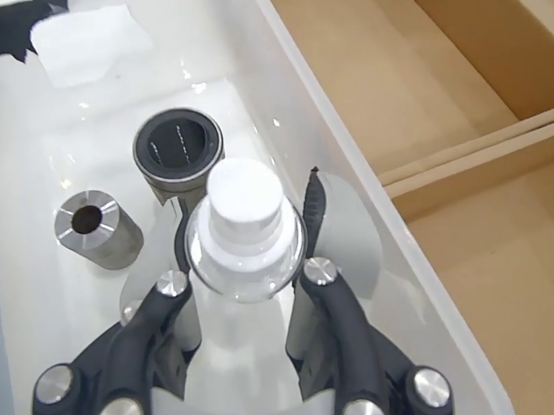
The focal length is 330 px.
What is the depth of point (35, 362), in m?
0.203
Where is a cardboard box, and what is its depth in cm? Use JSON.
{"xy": [550, 189], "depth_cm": 25.1}
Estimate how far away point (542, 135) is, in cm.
19.4
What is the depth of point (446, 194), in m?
0.218
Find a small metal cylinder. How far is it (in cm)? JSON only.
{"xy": [94, 226], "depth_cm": 20.4}
